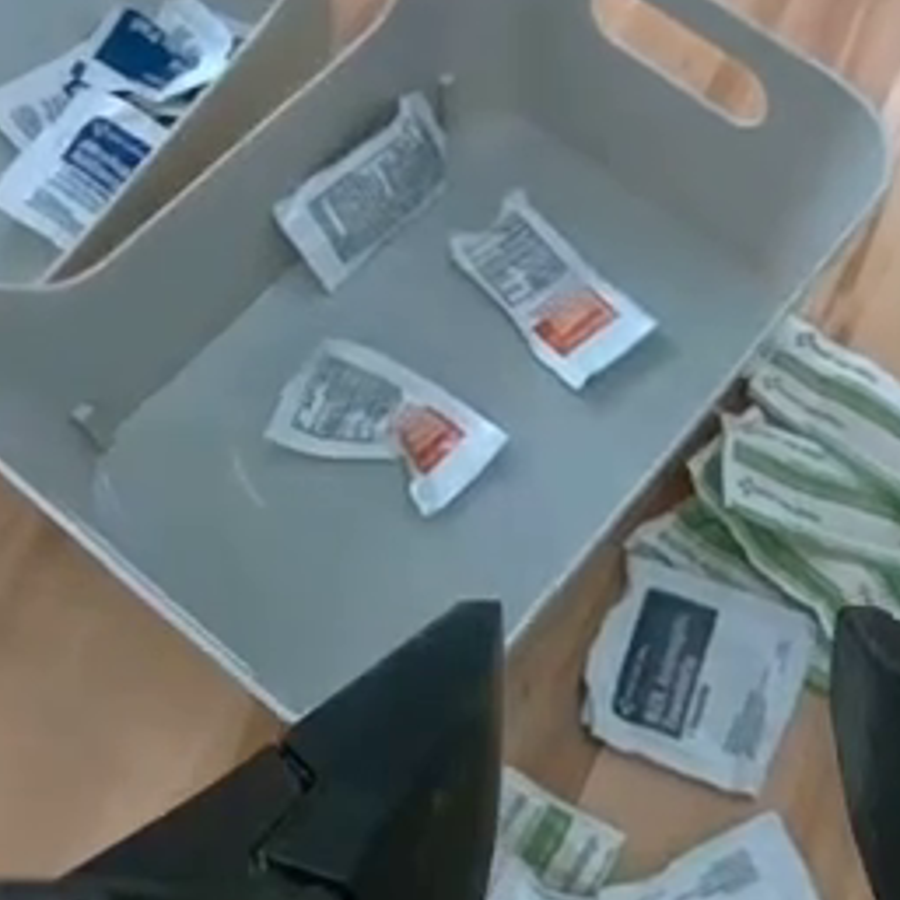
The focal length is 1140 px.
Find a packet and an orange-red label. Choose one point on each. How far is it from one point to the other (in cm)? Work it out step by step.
Packet: at (365, 411), depth ≈ 31.1 cm
Orange-red label: at (576, 320), depth ≈ 32.6 cm
Gap across the image ≈ 6.4 cm
Depth gap = 32.6 - 31.1 = 1.5 cm
Straight-line distance = sqrt(gap across the image^2 + depth gap^2) = sqrt(6.4^2 + 1.5^2) = 6.6 cm
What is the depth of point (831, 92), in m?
0.272
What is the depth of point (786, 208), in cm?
30.6
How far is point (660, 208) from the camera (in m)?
0.342
